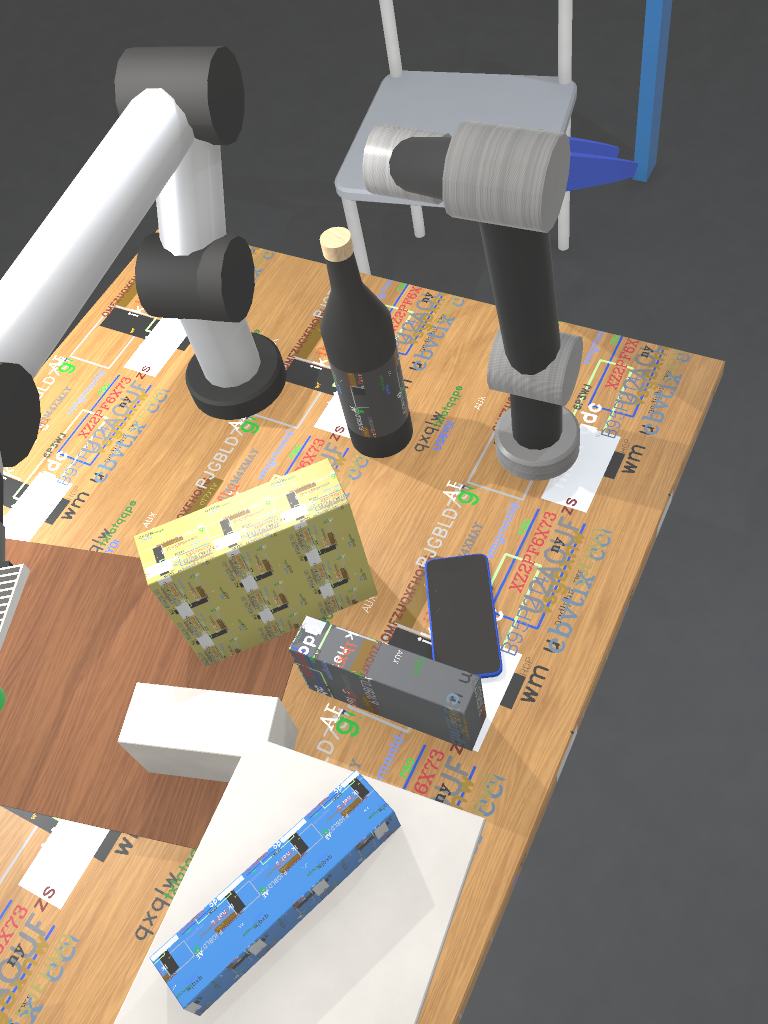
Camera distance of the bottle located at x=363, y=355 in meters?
1.008 meters.
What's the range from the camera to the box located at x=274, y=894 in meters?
0.667 meters.
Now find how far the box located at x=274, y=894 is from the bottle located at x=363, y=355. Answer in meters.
0.547 meters.
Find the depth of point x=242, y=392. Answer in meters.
1.196 meters.
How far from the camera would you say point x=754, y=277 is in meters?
2.318 meters.
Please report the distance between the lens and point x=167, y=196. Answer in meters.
1.036 meters.
